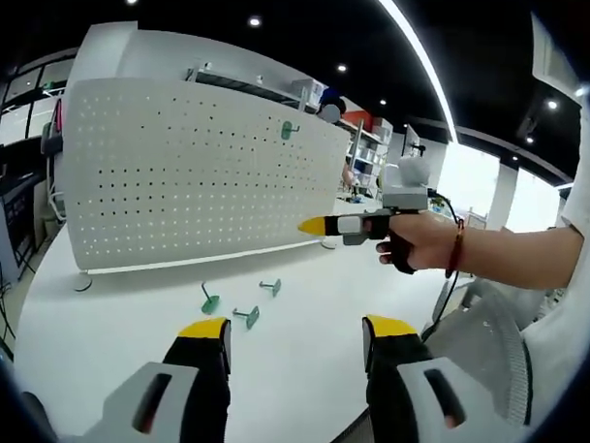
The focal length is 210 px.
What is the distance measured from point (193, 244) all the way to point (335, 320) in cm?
32.8

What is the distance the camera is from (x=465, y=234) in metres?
0.176

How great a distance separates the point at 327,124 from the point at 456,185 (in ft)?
17.840

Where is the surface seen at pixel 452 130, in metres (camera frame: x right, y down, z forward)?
(3.469, -2.010, 3.165)

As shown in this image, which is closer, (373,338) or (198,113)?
(373,338)

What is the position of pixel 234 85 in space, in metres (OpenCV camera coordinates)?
(-0.749, -1.705, 2.085)

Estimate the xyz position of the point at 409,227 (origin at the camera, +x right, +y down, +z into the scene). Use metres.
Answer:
(0.138, 0.007, 0.220)

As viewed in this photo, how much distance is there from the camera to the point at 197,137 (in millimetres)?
325

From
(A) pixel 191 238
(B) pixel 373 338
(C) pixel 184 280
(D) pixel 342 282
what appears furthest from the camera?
(D) pixel 342 282

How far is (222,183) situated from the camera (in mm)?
397

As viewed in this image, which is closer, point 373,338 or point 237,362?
point 373,338

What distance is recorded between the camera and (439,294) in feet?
1.542

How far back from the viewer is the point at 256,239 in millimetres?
511

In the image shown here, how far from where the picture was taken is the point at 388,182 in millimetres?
241

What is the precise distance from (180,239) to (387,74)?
4.004 metres

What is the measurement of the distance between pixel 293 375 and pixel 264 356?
0.049 m

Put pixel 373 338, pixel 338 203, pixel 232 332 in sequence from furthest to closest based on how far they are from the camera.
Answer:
pixel 338 203, pixel 232 332, pixel 373 338

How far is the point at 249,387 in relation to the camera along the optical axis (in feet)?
0.615

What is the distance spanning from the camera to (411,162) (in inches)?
8.70

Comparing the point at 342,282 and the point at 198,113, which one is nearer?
the point at 198,113

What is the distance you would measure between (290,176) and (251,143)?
13.8 cm

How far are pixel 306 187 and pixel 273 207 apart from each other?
11.2 centimetres

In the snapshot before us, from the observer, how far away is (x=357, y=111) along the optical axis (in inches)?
161.43
